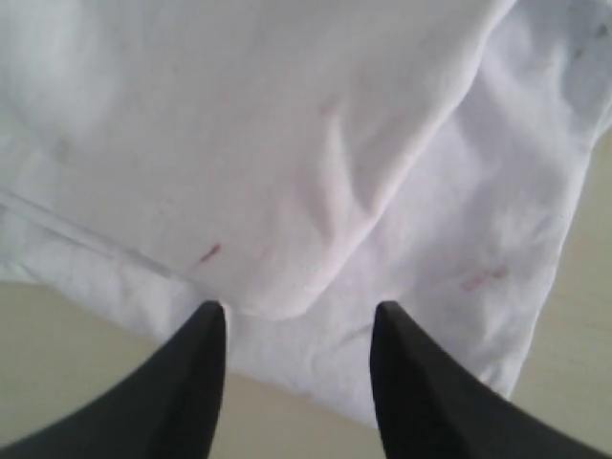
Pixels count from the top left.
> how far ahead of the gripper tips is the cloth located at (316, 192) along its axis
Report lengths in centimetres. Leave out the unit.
7.0
